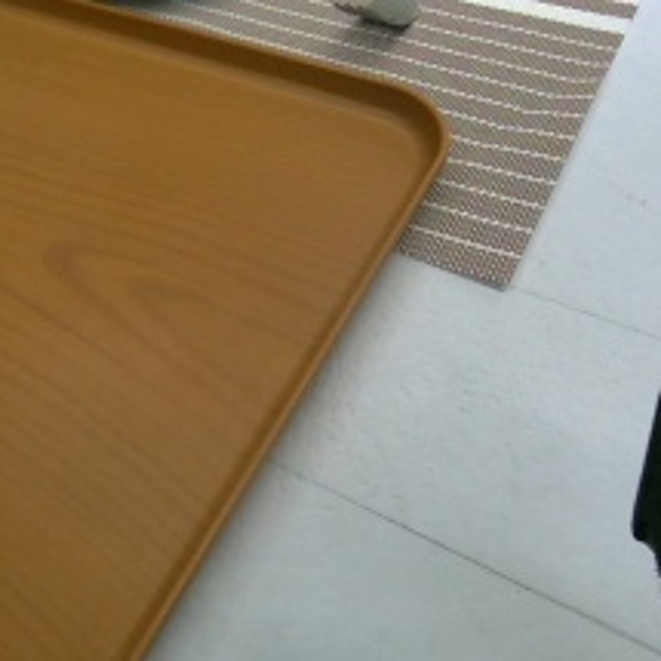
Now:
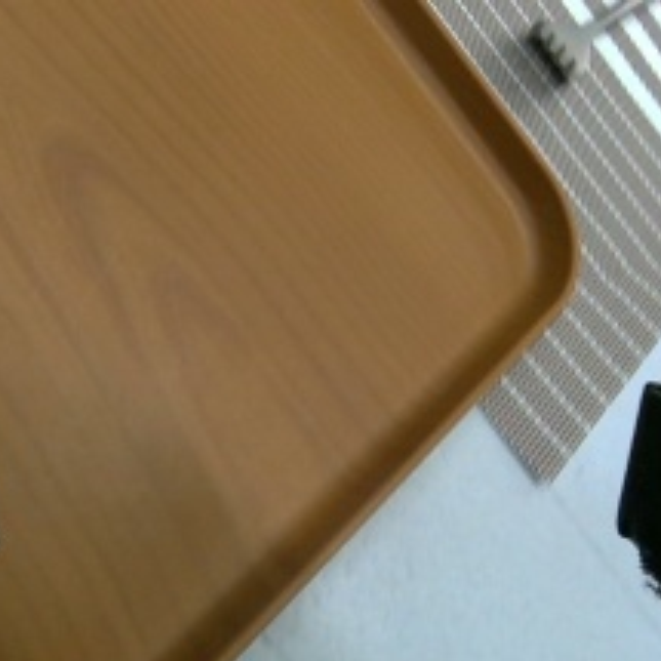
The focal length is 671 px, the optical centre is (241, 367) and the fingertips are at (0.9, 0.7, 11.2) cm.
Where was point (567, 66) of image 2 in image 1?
[406, 21]
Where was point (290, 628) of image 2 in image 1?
[317, 463]
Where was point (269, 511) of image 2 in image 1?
[264, 389]
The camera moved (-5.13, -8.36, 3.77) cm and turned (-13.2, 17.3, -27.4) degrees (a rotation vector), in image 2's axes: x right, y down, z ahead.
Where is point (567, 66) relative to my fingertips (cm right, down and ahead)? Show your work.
Match in image 1: (406, 21)
Lens distortion: small
Corrected for the turn = (406, 21) rotated by (13.2, -17.3, 27.4) degrees = (403, -84)
Parallax in x = 403 - 567 = -164 px
Pixels from centre = 403 - 241 = 162 px
Depth = (focal length × move right - pixels from centre × move ahead) / parallax = (671 × (-5.13) - 162 × 3.77) / (-164) = (-3442.23 - 610.74) / (-164) = -4052.97 / (-164) = 24.7 cm
Right of the camera ≈ 12.1 cm
Down from the camera ≈ -11.2 cm
From the fingertips = (right, down, depth) - fingertips = (12.1, -11.2, 24.7) - (0.9, 0.7, 11.2) = (11.2, -11.9, 13.5) cm
Between the fingers? no
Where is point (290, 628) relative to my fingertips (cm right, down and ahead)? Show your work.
Match in image 1: (317, 463)
Lens distortion: small
Corrected for the turn = (317, 463) rotated by (13.2, -17.3, 27.4) degrees = (103, 288)
Parallax in y = 288 - 628 = -340 px
Pixels from centre = 288 - 367 = -79 px
Depth = (focal length × move down - pixels from centre × move ahead) / parallax = (671 × (-8.36) - (-79) × 3.77) / (-340) = (-5609.56 - (-297.83)) / (-340) = -5311.73 / (-340) = 15.6 cm
Right of the camera = (x - centre x) × depth / focal length = (290 - 241) × 15.6 / 671 = 1.1 cm
Down from the camera = (y - centre y) × depth / focal length = (628 - 367) × 15.6 / 671 = 6.1 cm
From the fingertips = (right, down, depth) - fingertips = (1.1, 6.1, 15.6) - (0.9, 0.7, 11.2) = (0.2, 5.4, 4.4) cm
Between the fingers? no
